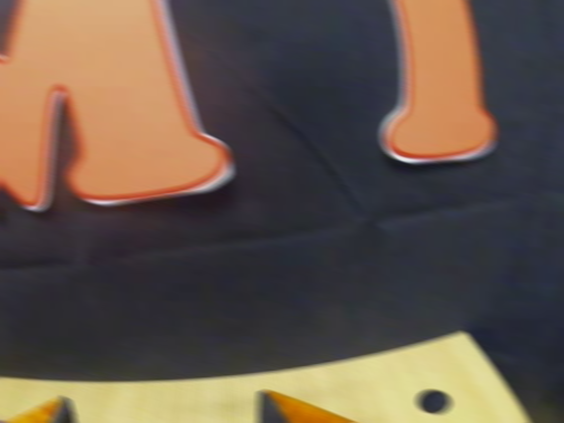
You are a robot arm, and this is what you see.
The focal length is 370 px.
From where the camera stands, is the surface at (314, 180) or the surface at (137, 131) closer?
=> It's the surface at (137, 131).
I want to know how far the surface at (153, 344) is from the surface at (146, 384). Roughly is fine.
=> I'd say 6 inches.
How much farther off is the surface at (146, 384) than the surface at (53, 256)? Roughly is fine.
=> Estimated 7 inches.
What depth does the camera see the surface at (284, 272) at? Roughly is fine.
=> Somewhere near 16 inches.
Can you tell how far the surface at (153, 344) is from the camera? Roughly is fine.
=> 17 inches or so.
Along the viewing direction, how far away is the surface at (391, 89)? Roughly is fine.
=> Maybe 12 inches.
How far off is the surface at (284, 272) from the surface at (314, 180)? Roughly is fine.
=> 5 inches or so.
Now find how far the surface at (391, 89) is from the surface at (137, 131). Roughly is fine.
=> 9 inches
